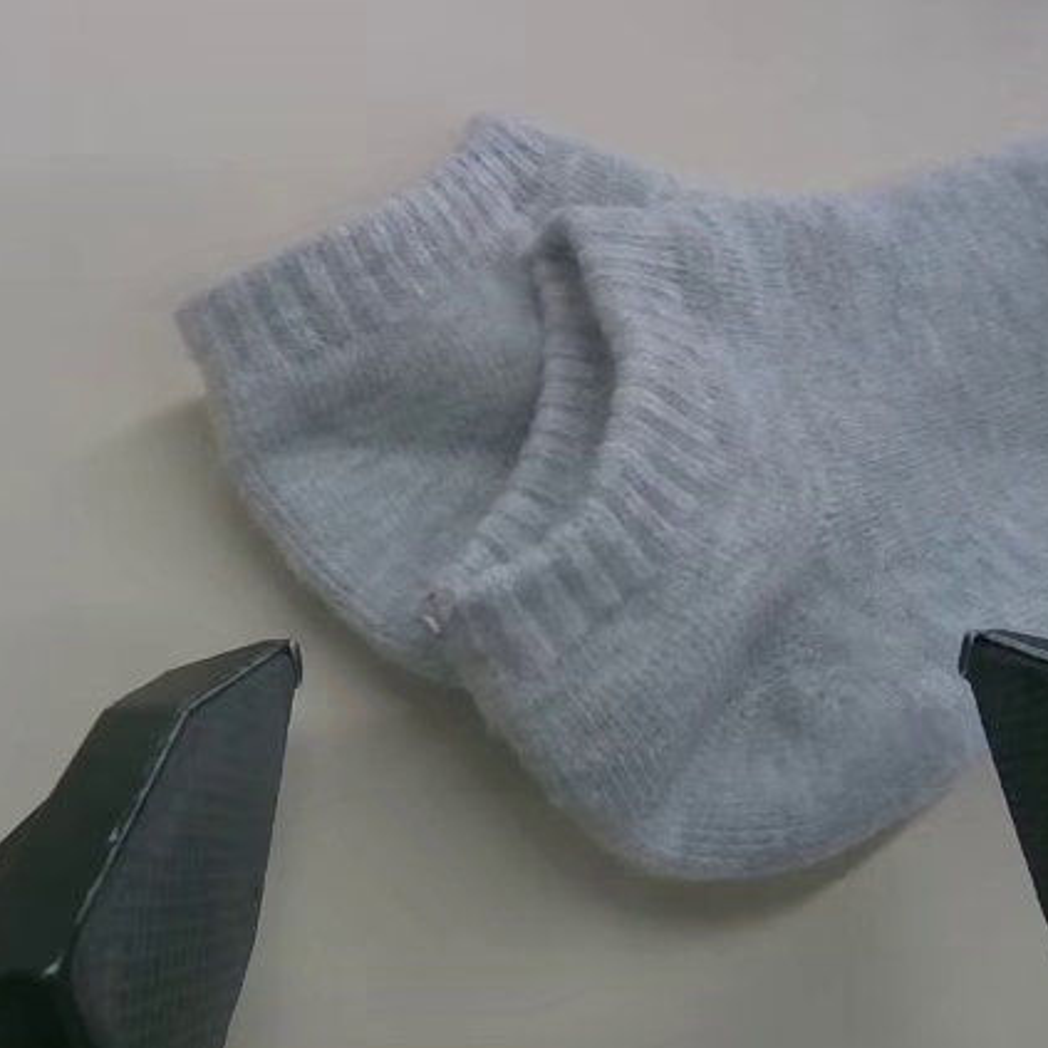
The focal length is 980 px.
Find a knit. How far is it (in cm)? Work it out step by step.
Position in the image: (826, 434)
Edge pixels: (742, 198), (829, 854)
Span in the image = √((829 − 742)² + (854 − 198)²) = 662 px
Real span ≈ 7.8 cm
Distance from the camera = focal length × real span / span in the image = 980 × 7.8 / 662 = 11.5 cm
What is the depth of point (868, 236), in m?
0.126
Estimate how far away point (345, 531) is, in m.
0.107
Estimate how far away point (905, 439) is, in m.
0.124
